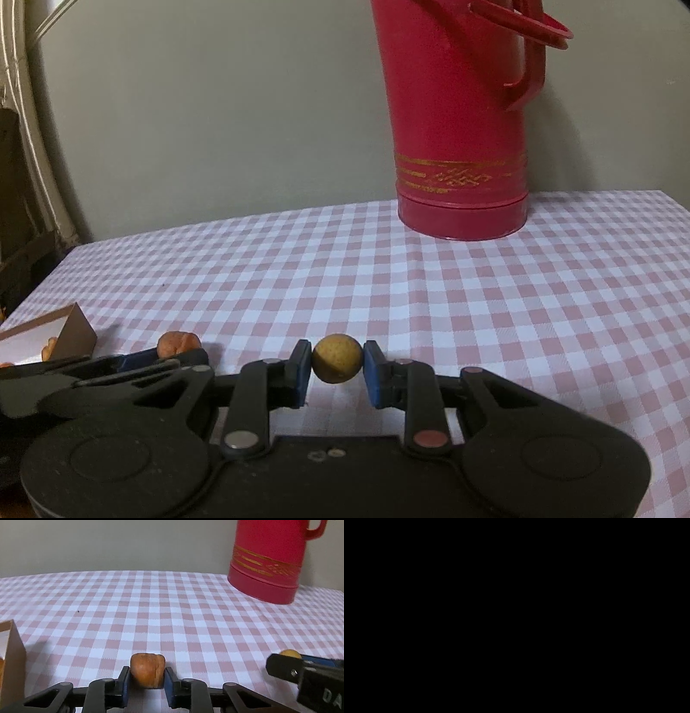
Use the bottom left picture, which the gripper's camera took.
Can the hand, opened 10 millimetres, get around the brown-orange fruit near (147, 674)?
Answer:
No
Which is nearer in depth, the checkered tablecloth near (148, 607) or the brown-orange fruit near (147, 674)?
Answer:
brown-orange fruit
Work out how far the cardboard box near (15, 666) is from the camera's viewpoint. Give it in millimeters. Digits only.
Answer:
139
Taking depth into account, what's the distance between the checkered tablecloth near (148, 607) and the brown-orange fruit near (147, 674) in millimeters? Digits only.
Answer:
146
